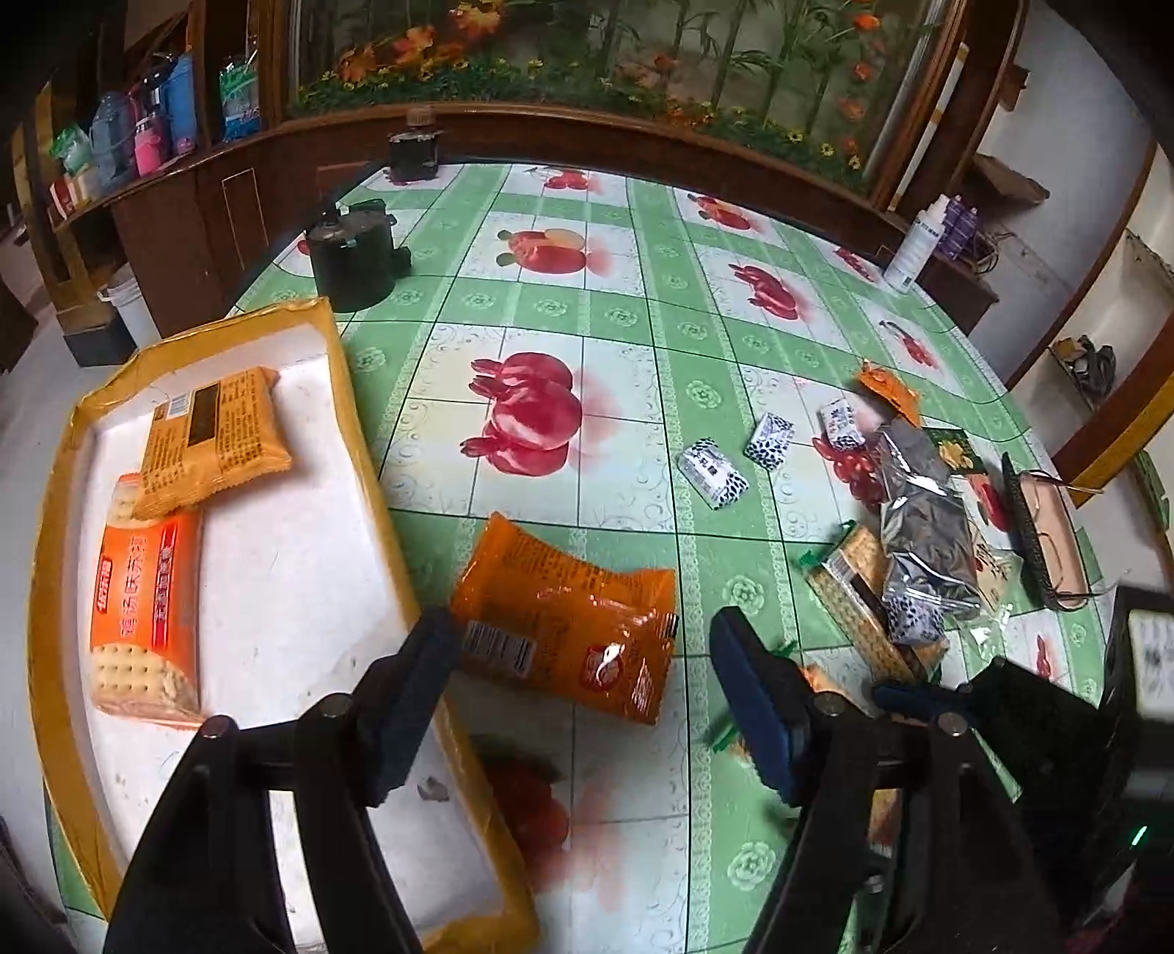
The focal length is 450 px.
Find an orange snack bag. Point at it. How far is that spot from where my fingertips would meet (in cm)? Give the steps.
Where the fingertips would meet: at (582, 611), depth ≈ 13.1 cm
Orange snack bag: at (565, 616), depth ≈ 16.6 cm
Ahead = object depth - fingertip depth = 16.6 - 13.1 = 3.5 cm
Right of the fingertips ≈ -0.7 cm
Down from the fingertips ≈ 1.2 cm
Distance = √(ahead² + right² + down²) = √(3.5² + (-0.7)² + 1.2²) = 3.8 cm
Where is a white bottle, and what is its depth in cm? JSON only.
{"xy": [910, 249], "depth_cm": 44.3}
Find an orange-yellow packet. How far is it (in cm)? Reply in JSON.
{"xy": [213, 434], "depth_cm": 14.7}
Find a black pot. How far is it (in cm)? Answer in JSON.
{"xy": [352, 257], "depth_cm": 22.9}
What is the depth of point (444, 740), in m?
0.108
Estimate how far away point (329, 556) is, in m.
0.170
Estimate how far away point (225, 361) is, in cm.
18.3
